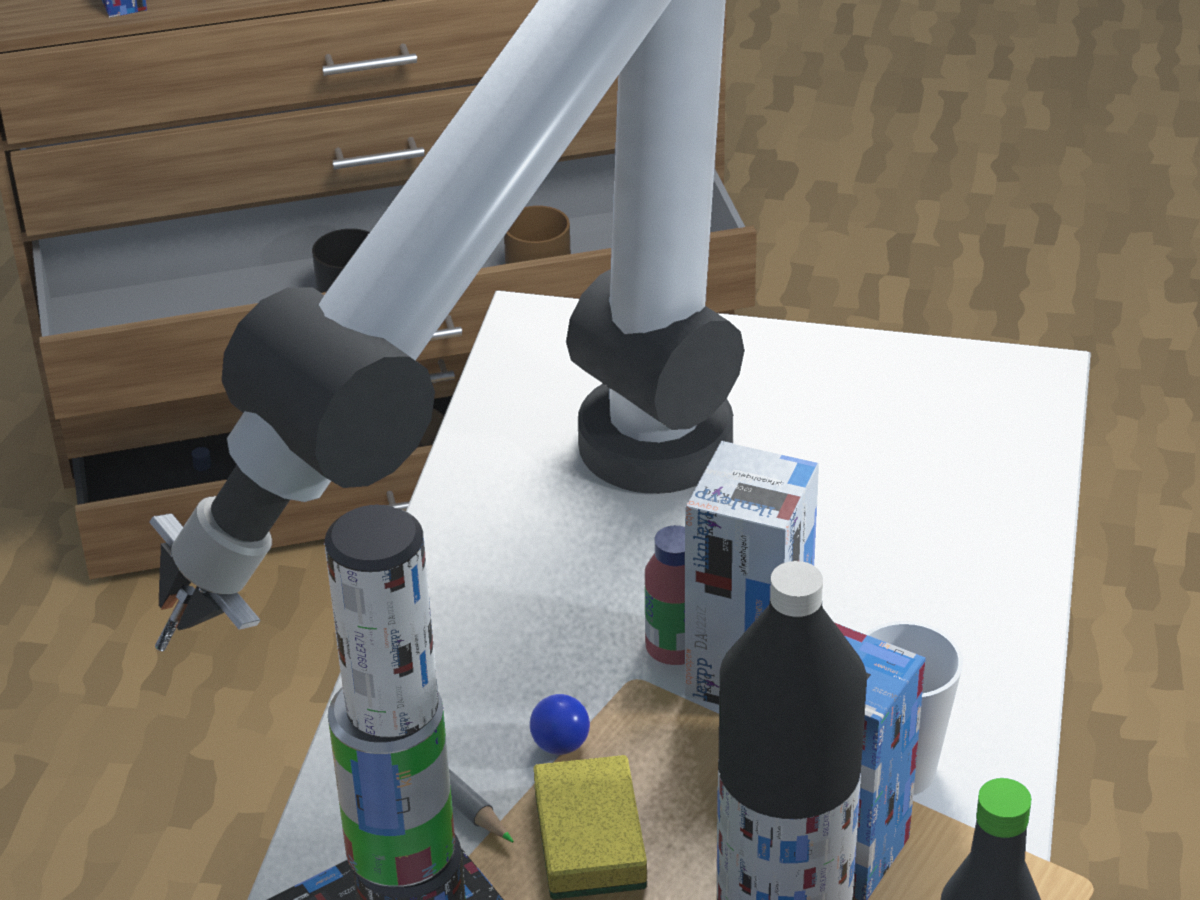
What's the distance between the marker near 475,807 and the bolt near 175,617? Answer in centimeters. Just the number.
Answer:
25
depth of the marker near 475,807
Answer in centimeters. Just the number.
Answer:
165
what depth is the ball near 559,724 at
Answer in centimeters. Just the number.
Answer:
168
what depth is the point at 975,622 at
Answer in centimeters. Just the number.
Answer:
181
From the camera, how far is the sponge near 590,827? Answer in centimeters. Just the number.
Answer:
162
